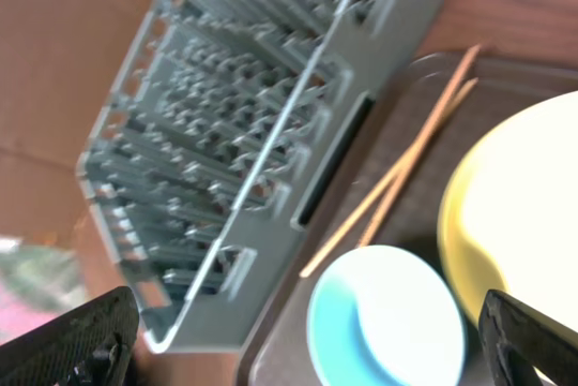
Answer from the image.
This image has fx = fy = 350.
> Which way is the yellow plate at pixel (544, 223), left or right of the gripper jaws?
right
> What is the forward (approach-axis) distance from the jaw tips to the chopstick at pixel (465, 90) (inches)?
approx. 9.0 in
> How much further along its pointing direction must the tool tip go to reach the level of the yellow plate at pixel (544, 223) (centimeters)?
approx. 13.1 cm
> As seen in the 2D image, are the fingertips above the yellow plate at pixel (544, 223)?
no
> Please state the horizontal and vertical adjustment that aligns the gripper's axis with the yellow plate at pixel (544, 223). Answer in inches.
6.3 in to the right, 1.7 in down
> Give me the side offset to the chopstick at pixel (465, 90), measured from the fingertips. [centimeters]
13.4 cm to the right
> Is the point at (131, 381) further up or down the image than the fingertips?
down
